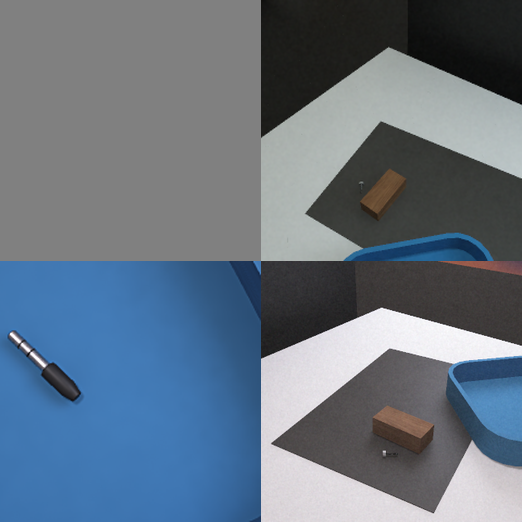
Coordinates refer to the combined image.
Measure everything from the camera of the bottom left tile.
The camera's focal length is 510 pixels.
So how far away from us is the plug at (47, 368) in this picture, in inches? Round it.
Somewhere near 11 inches.

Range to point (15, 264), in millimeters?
Point (15, 264) sits about 288 millimeters away.

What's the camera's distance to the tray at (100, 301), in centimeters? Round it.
Roughly 28 centimeters from the viewpoint.

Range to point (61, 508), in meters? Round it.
0.28 meters or so.

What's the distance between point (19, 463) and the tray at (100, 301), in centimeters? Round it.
approx 10 centimeters

